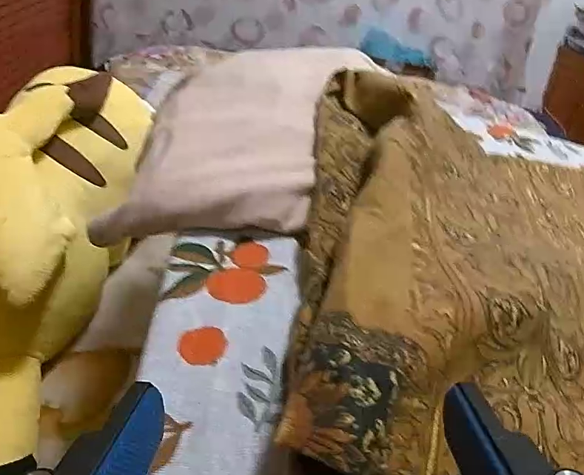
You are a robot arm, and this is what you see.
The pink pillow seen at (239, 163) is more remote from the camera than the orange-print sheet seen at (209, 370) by 8 centimetres.
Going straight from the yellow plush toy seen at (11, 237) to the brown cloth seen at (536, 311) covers 36 centimetres.
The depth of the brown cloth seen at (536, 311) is 17 centimetres.
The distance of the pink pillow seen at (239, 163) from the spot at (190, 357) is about 11 centimetres.
